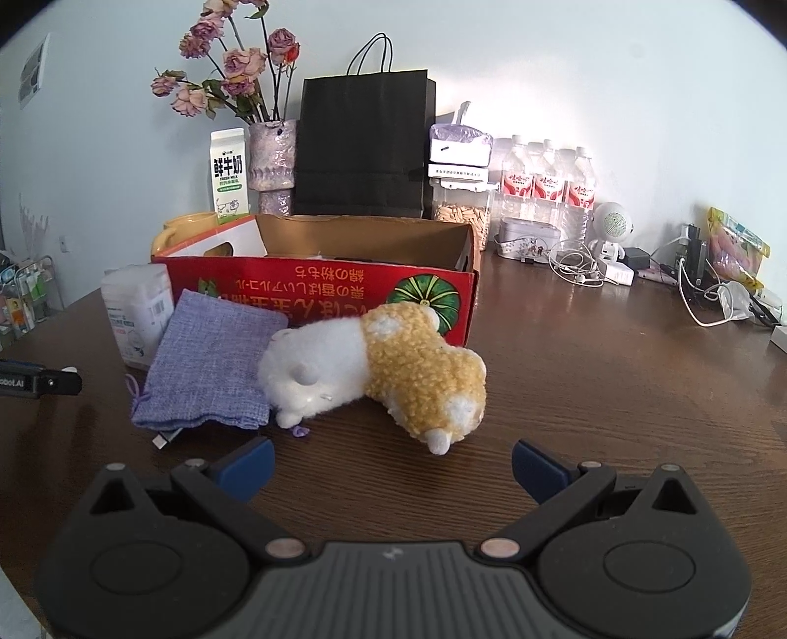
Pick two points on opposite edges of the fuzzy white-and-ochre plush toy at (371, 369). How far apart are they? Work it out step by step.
Real size ≈ 12.7 cm
Edges: (265, 351), (485, 389)
Apparent size = √((485 - 265)² + (389 - 351)²) = 223 px
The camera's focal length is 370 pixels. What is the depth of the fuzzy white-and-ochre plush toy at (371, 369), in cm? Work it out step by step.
Distance = focal length × real size / apparent size = 370 × 12.7 / 223 = 21.1 cm
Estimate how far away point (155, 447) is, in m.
0.19
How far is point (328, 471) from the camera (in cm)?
19.2
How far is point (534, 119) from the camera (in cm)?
56.4
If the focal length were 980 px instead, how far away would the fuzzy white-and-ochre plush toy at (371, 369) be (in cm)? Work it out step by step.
Distance = focal length × real size / apparent size = 980 × 12.7 / 223 = 55.8 cm
